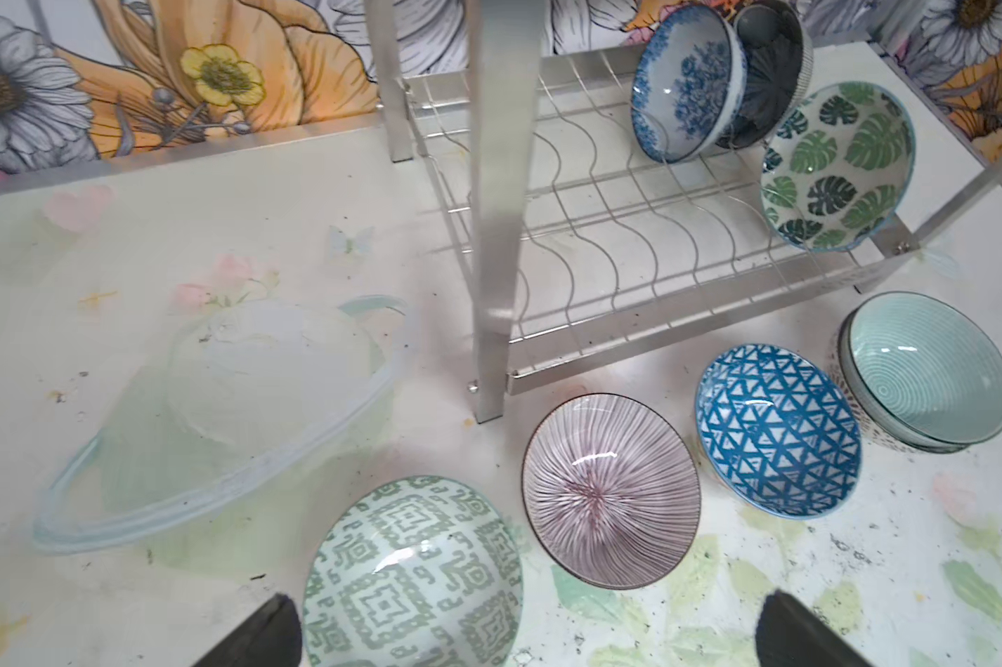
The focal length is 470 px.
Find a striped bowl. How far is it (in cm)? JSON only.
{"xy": [610, 489], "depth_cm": 33.7}
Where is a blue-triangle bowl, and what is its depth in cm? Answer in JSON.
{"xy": [779, 429], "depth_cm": 36.6}
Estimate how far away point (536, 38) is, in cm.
12.8
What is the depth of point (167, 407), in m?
0.344
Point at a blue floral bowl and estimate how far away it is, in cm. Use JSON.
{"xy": [688, 85], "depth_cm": 45.9}
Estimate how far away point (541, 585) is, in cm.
31.9
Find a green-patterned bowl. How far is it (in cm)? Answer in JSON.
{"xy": [410, 604], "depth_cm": 30.0}
